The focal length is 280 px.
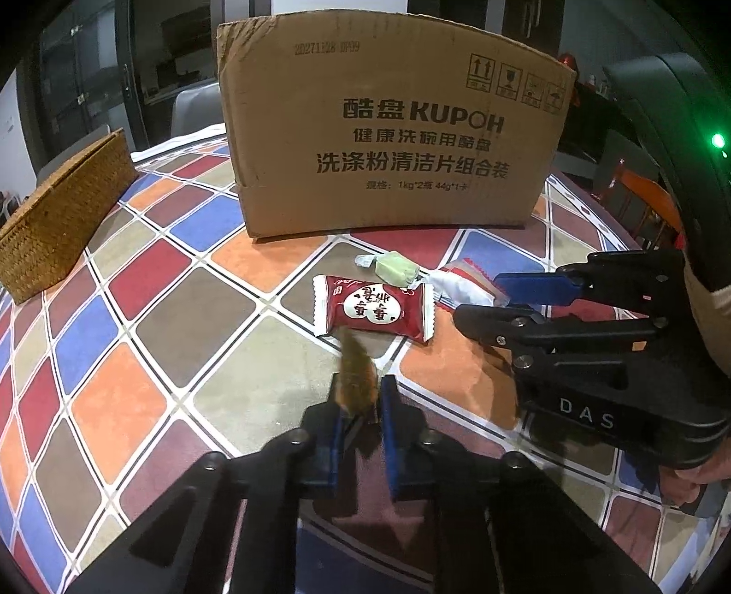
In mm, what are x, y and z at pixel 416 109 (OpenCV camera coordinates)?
(29, -108, 136)

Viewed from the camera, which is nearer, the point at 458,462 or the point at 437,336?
the point at 458,462

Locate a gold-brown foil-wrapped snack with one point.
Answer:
[355,378]

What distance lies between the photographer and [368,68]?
0.373ft

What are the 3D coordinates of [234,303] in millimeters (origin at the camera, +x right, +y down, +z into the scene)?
(-78, 3, 157)

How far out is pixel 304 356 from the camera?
13.7 cm

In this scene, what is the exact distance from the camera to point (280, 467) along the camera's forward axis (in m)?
0.063

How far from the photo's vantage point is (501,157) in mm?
164

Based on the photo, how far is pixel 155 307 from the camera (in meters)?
0.152

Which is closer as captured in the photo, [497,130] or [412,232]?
[497,130]

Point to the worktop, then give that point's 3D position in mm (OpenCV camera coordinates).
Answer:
[136,321], at (-153, 14, 144)

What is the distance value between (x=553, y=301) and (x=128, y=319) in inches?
10.52

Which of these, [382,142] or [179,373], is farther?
[382,142]

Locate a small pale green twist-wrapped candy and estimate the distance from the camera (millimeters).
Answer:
[397, 270], 165 millimeters

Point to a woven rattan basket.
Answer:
(62, 219)

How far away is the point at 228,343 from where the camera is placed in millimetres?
139

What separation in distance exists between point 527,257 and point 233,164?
221 millimetres

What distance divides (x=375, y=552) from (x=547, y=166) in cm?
26.4

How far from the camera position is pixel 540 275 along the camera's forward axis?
0.136 metres

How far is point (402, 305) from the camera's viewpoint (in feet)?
0.449

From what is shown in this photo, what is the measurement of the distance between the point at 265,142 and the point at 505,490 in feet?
0.611
